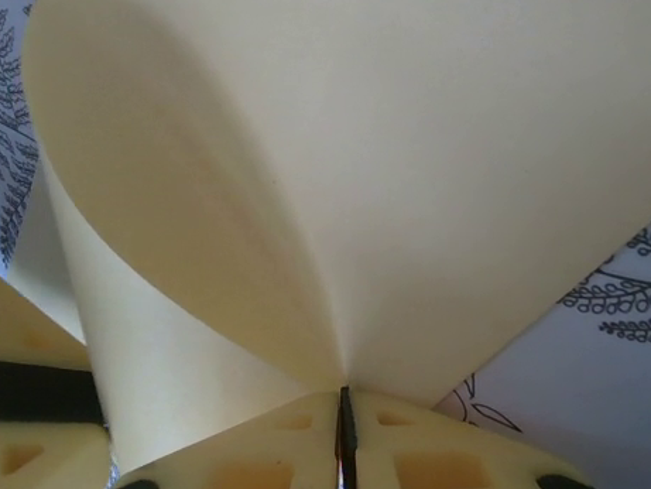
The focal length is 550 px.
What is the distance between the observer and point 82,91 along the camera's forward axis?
10.2cm

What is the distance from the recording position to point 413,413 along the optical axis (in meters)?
0.081

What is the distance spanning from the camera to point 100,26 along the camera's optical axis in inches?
3.89

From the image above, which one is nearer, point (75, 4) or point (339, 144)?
point (339, 144)

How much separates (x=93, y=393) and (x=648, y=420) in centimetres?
9.2

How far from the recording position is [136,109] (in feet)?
0.321

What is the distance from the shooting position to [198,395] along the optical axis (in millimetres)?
97

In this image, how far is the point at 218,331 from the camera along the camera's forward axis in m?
0.094

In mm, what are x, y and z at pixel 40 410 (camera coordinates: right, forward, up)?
(-50, 100, -29)

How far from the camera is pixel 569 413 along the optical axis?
0.243ft

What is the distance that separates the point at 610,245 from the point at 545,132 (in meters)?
0.015

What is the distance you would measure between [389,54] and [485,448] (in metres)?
0.052

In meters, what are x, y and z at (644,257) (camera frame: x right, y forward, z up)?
(0.037, 0.063, -0.002)

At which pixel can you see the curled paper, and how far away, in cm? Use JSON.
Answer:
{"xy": [448, 122], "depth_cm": 7.0}

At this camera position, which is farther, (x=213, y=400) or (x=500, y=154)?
(x=213, y=400)

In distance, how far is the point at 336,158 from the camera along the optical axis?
81 mm

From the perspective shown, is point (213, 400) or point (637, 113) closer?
point (637, 113)
